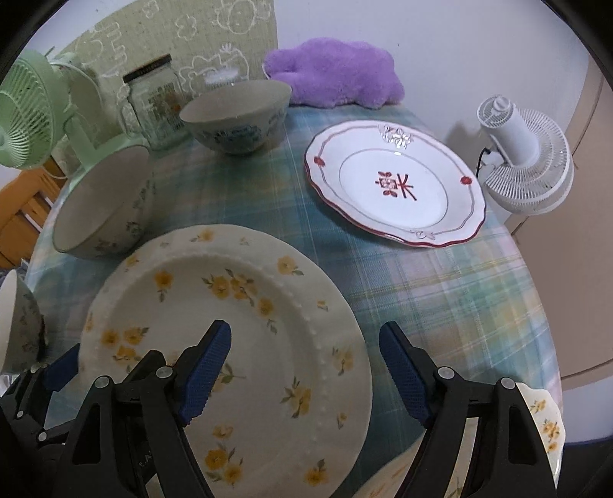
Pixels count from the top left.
What's the camera depth reading for the point at (429, 312)? Tell me briefly.
I'd estimate 15.5 centimetres.

Which has more distance from the camera: the point at (307, 173) or the point at (280, 128)? Tell me briefly.
The more distant is the point at (280, 128).

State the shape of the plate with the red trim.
Round

Work out how far the purple plush at (333, 72) is from the camera's viewpoint. Tell me briefly.
26.1 centimetres, roughly.

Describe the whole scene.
A table covered with a plaid cloth in blue, green and yellow holds a floral plate, a red-trimmed plate, several bowls, a glass jar with a dark lid and a fluffy purple object. A black gripper with blue pads reaches in from the bottom, where part of another floral plate is visible at the right. A green fan stands at the upper left and a white fan at the right, with a pale wall behind.

The red-trimmed plate at (394, 184) vs the point at (420, 326), which is nearer the lens? Tell me briefly.
The point at (420, 326) sits closer.

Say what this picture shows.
A black gripper with blue pads is held over a table set with floral plates, bowls, a glass jar and a fluffy purple object.

